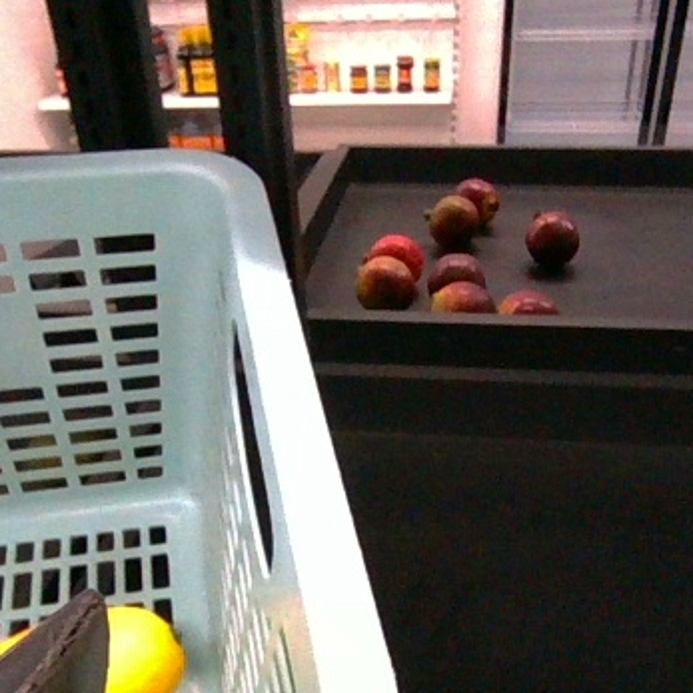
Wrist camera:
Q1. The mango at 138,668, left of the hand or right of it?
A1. left

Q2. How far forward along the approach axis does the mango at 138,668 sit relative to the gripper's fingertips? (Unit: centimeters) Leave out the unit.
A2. 15.7

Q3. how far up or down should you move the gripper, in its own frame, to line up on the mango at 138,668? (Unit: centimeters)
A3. down by 16.8

